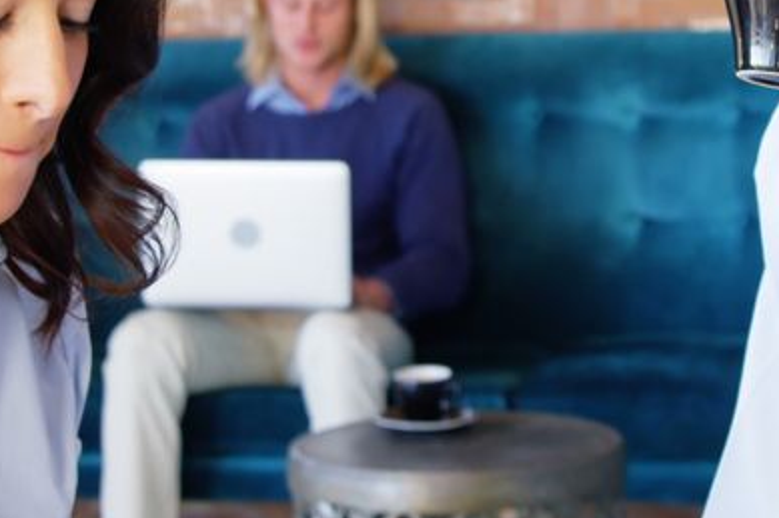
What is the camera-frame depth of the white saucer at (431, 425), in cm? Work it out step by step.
Edge pixels: (374, 425), (477, 416)
Actual size across the line of sight ≈ 17.2 cm
Size in the image = √((477 - 374)² + (425 - 416)²) = 103 px
Focal length ≈ 1990 px
Depth = focal length × actual size / size in the image = 1990 × 17.2 / 103 = 332.3 cm
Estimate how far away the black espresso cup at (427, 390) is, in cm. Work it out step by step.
Edge pixels: (386, 394), (459, 394)
Actual size across the line of sight ≈ 12.1 cm
Size in the image = 459 - 386 = 73 px
Depth = focal length × actual size / size in the image = 1990 × 12.1 / 73 = 329.8 cm
